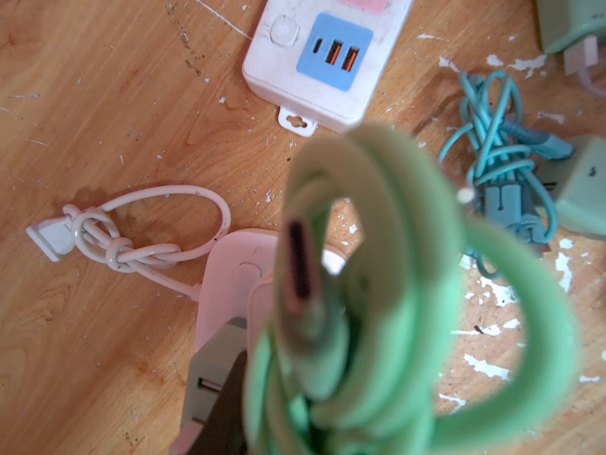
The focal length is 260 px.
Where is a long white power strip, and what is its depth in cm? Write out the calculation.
Pixel: (322, 44)
Endpoints: (258, 26), (380, 77)
Apparent size = √((380 - 258)² + (77 - 26)²) = 132 px
Physical size ≈ 7.8 cm
Distance from the camera = focal length × physical size / apparent size = 260 × 7.8 / 132 = 15.4 cm
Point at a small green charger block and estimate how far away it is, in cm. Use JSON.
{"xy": [569, 19], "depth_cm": 13.6}
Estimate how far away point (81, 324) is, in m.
0.217
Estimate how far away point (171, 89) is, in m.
0.196
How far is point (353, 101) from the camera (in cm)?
14.6
